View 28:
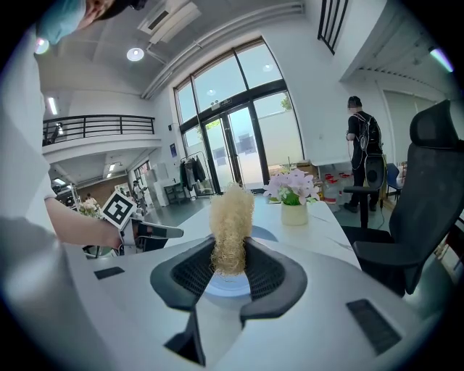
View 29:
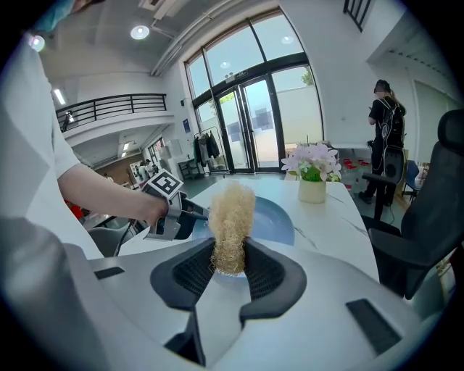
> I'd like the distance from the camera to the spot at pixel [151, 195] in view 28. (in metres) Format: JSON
{"estimate_m": 4.14}
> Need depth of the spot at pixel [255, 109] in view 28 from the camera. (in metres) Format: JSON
{"estimate_m": 2.42}
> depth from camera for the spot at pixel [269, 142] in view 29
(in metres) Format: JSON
{"estimate_m": 2.56}
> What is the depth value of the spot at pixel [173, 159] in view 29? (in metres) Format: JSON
{"estimate_m": 3.92}
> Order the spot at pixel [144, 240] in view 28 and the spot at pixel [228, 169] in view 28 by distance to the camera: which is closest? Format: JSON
{"estimate": "spot at pixel [144, 240] in view 28"}
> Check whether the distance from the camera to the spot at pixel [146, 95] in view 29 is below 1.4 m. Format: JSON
{"estimate": false}
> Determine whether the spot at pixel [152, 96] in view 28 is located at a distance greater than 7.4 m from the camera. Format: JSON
{"estimate": false}
